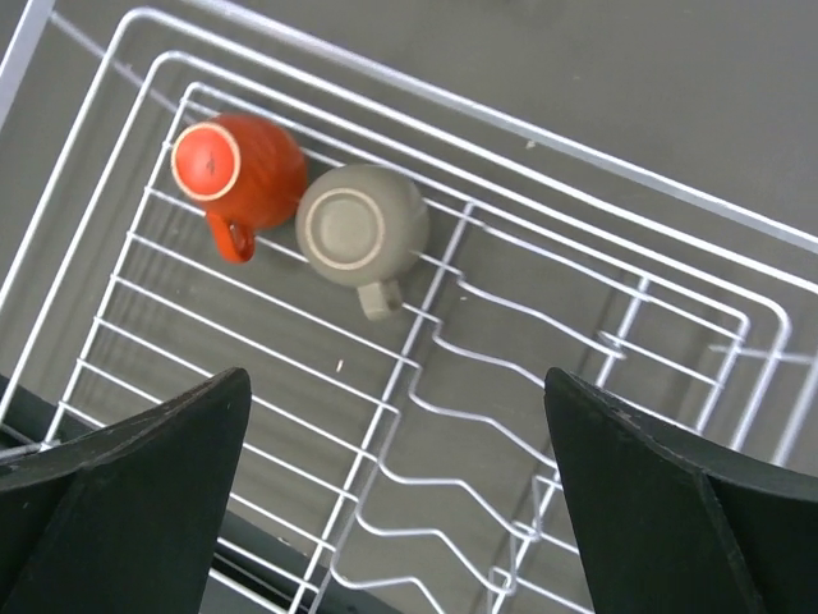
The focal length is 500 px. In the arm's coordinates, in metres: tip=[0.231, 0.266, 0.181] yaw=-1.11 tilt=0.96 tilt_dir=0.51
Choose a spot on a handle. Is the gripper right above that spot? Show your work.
Handle: at (381, 299)
Going straight down, the gripper lands at: (418, 365)
Error right in the image ≈ -0.017 m
Error up in the image ≈ 0.034 m
Image right, in the arm's axes = (cos(yaw), sin(yaw)) = (cos(-1.11), sin(-1.11)) = (0.445, -0.896)
Image up, in the arm's axes = (-sin(yaw), cos(yaw)) = (0.896, 0.445)
Move = error right · image right + error up · image up = -0.017 · (0.445, -0.896) + 0.034 · (0.896, 0.445) = (0.023, 0.030) m
Goal = tip + move = (0.231, 0.266) + (0.023, 0.030) = (0.254, 0.296) m
Distance to move = √(0.023² + 0.030²) = 0.038 m
Lined up (within 0.02 m)? 0.038 ≥ 0.02, so no
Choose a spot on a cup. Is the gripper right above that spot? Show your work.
Cup: at (239, 165)
Going straight down, the gripper lands at: (418, 365)
Error right in the image ≈ -0.085 m
Error up in the image ≈ 0.099 m
Image right, in the arm's axes = (cos(yaw), sin(yaw)) = (cos(-1.11), sin(-1.11)) = (0.445, -0.896)
Image up, in the arm's axes = (-sin(yaw), cos(yaw)) = (0.896, 0.445)
Move = error right · image right + error up · image up = -0.085 · (0.445, -0.896) + 0.099 · (0.896, 0.445) = (0.051, 0.120) m
Goal = tip + move = (0.231, 0.266) + (0.051, 0.120) = (0.282, 0.386) m
Distance to move = √(0.051² + 0.120²) = 0.130 m
Lined up (within 0.02 m)? 0.130 ≥ 0.02, so no
